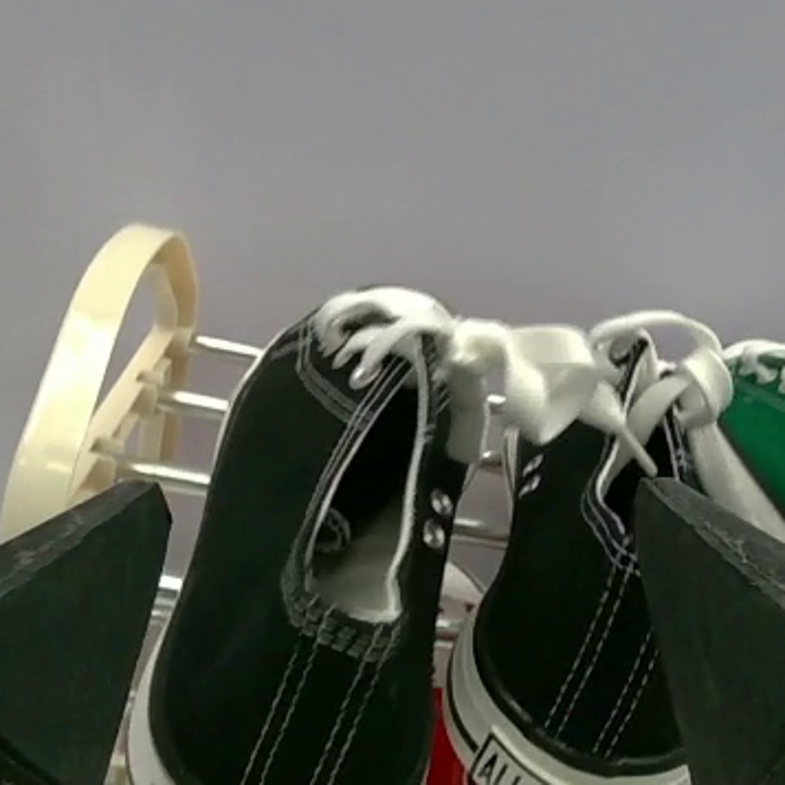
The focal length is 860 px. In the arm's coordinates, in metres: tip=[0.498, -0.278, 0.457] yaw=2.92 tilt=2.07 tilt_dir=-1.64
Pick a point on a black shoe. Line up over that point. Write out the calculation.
Black shoe: at (566, 735)
Going straight down, the gripper lands at: (351, 666)
Gap right in the image ≈ 0.048 m
Gap up in the image ≈ 0.007 m (measured parallel to the ground, though from here the point appears below the landing spot)
Image right, in the arm's axes = (cos(yaw), sin(yaw)) = (cos(2.92), sin(2.92)) = (-0.976, 0.220)
Image up, in the arm's axes = (-sin(yaw), cos(yaw)) = (-0.220, -0.976)
Move = gap right × image right + gap up × image up = 0.048 × (-0.976, 0.220) + 0.007 × (-0.220, -0.976) = (-0.048, 0.004) m
New position = tip + move = (0.498, -0.278) + (-0.048, 0.004) = (0.450, -0.274) m
Distance to move = √((-0.048)² + 0.004²) = 0.048 m
Lined up before moving (within 0.02 m)? 0.048 ≥ 0.02, so no
